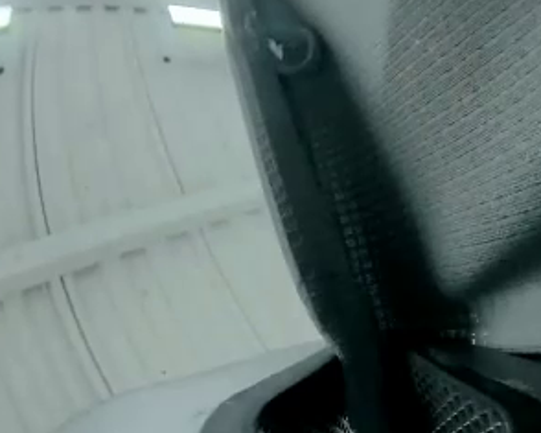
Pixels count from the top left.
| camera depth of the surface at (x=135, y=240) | 1.3 m |
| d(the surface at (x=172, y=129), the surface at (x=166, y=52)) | 0.8 m |
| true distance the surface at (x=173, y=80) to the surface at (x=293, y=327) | 1.8 m |
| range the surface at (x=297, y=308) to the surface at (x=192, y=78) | 1.8 m |
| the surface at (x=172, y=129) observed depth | 1.8 m |
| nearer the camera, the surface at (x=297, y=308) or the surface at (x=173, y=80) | The surface at (x=297, y=308) |
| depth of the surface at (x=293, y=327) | 1.5 m |
